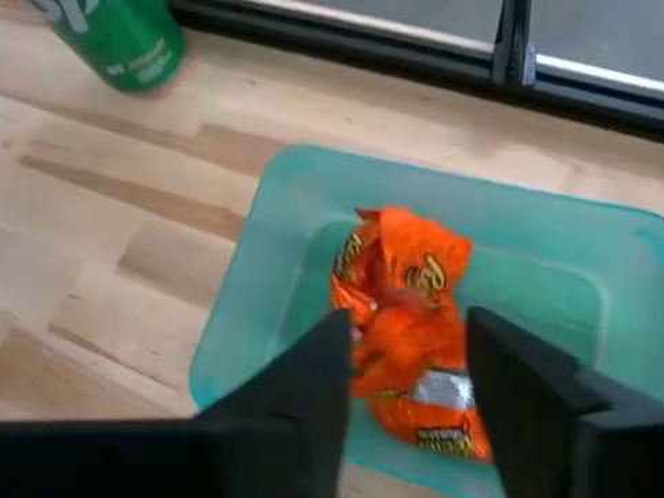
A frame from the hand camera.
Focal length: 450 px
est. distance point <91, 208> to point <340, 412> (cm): 28
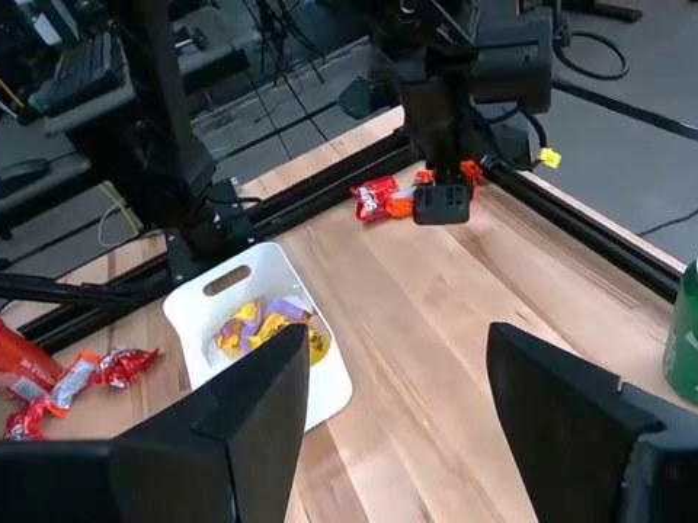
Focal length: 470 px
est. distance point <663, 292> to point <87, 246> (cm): 286
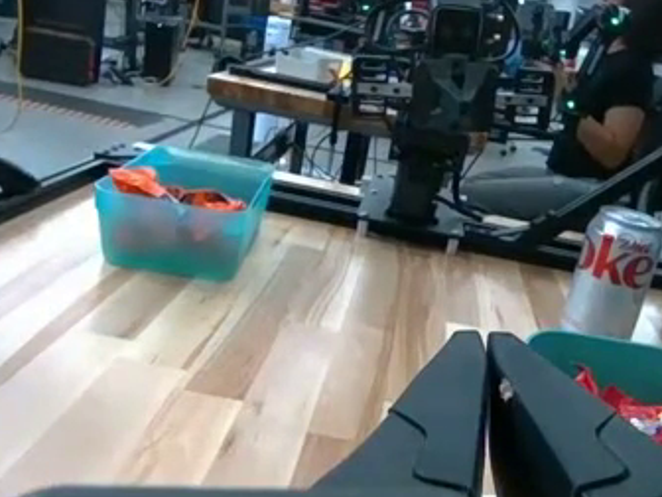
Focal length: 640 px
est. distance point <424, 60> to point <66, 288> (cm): 36
